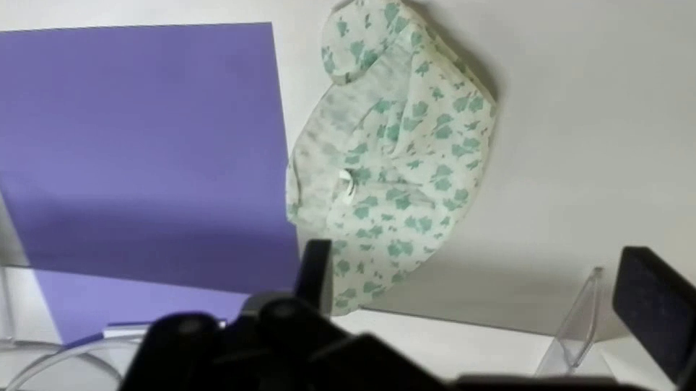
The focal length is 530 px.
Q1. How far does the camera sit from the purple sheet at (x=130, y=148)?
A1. 19.0 inches

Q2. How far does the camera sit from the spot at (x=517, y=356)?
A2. 24.7 inches

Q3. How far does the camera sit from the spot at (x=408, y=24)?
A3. 16.5 inches

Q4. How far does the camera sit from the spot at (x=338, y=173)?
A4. 19.5 inches

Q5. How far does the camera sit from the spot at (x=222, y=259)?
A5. 21.3 inches

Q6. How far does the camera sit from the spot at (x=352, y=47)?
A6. 17.1 inches

